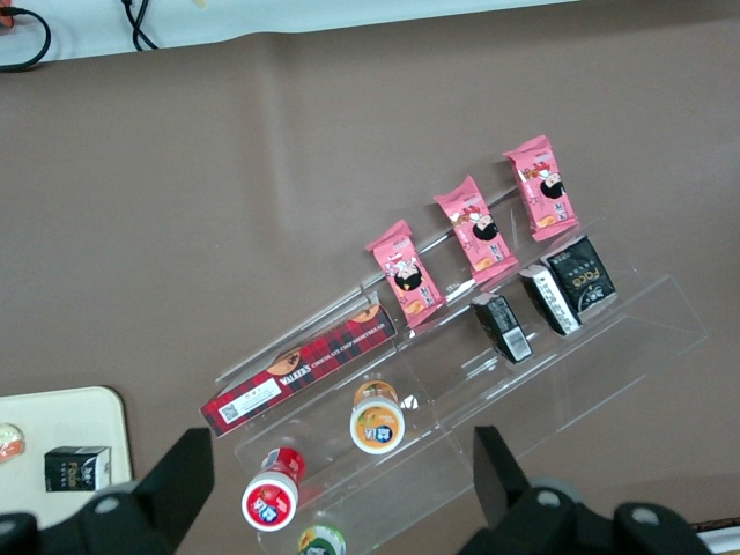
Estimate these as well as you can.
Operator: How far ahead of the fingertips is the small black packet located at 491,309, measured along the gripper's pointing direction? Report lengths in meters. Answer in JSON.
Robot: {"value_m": 0.310}
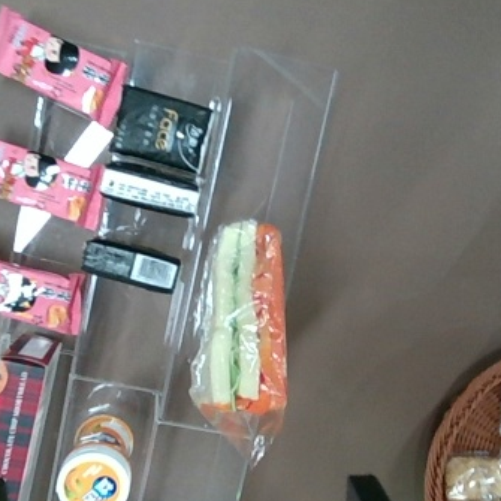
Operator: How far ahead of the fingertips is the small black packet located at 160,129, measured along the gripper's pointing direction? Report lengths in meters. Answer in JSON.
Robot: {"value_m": 0.305}
